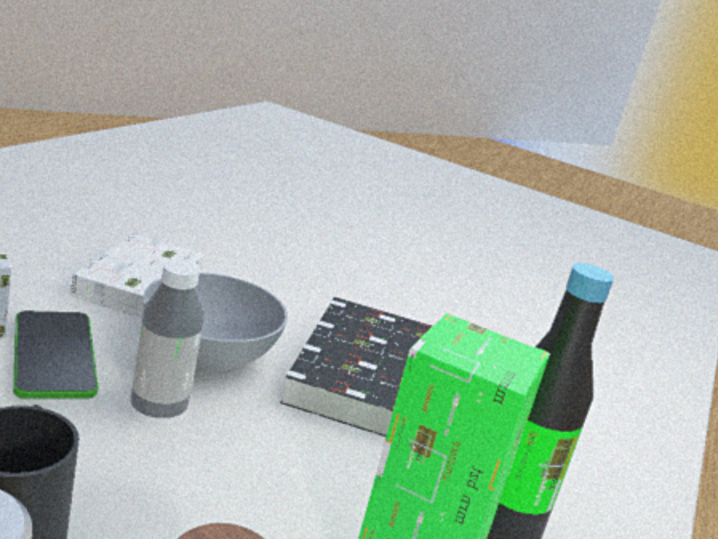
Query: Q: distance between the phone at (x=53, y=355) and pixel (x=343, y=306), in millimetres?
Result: I'd say 317 mm.
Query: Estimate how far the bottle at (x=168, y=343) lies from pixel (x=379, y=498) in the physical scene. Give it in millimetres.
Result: It comes to 241 mm.
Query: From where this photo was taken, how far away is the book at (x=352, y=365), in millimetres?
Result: The camera is 819 mm from the book at (x=352, y=365).
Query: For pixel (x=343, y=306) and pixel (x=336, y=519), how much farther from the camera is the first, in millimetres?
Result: Approximately 279 mm.
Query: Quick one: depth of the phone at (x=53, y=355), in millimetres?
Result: The phone at (x=53, y=355) sits about 754 mm away.
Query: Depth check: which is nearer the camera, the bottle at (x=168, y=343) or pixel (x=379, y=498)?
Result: The nearer one is pixel (x=379, y=498).
